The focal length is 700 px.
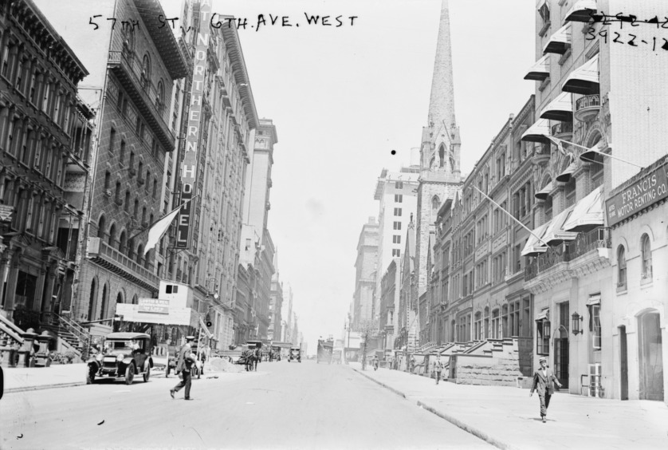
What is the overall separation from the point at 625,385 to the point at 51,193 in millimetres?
32601

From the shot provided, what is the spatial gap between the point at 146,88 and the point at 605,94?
4009 cm

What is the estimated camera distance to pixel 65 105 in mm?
42750

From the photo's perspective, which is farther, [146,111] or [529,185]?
[146,111]

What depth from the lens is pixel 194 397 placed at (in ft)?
70.5

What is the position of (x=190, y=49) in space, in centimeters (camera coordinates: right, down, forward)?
(-1525, -1855, 7394)

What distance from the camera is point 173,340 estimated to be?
241ft

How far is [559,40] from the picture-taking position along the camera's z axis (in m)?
36.3

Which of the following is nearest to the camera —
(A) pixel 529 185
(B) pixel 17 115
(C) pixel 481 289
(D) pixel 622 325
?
(D) pixel 622 325

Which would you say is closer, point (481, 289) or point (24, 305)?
point (24, 305)

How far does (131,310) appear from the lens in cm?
4931

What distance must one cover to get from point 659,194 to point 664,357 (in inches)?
221

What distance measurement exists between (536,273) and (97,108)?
1242 inches

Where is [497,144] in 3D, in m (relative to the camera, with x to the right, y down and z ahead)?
(12.07, -5.90, 51.38)

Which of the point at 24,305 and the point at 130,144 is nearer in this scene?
the point at 24,305

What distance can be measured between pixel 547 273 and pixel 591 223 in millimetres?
6767

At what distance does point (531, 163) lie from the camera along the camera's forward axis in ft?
137

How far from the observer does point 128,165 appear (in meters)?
55.4

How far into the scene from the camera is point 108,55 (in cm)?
4962

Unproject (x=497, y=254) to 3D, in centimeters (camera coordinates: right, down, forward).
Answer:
(1182, 217, 5059)

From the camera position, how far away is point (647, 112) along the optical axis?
29.4m

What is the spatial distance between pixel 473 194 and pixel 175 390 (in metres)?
45.1

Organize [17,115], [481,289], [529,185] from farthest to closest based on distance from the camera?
[481,289] > [529,185] > [17,115]
